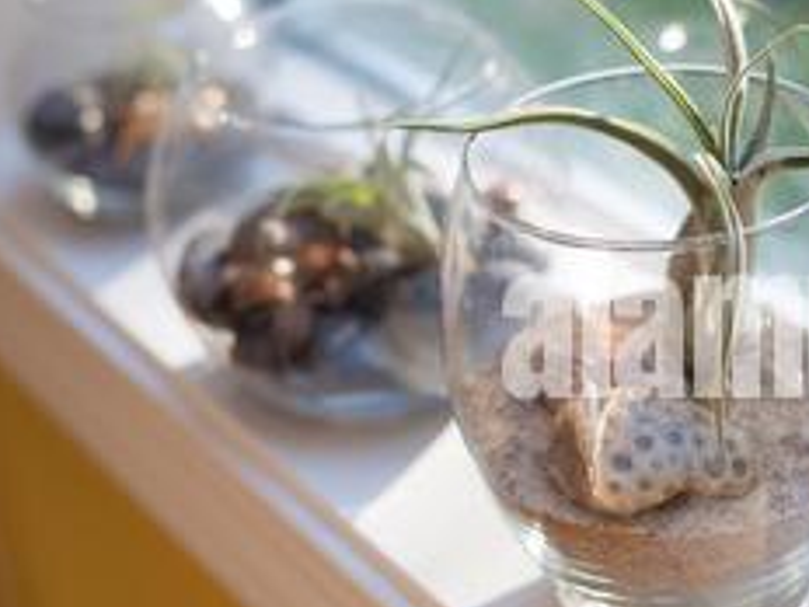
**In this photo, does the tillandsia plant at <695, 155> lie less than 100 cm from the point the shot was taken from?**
yes

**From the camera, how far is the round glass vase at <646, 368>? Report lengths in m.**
0.728 m

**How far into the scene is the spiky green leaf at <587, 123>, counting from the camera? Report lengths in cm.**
71.8 cm

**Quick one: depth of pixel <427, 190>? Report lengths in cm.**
87.6 cm

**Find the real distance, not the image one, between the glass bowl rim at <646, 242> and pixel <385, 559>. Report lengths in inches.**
7.0 in

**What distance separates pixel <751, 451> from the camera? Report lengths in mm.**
736 mm

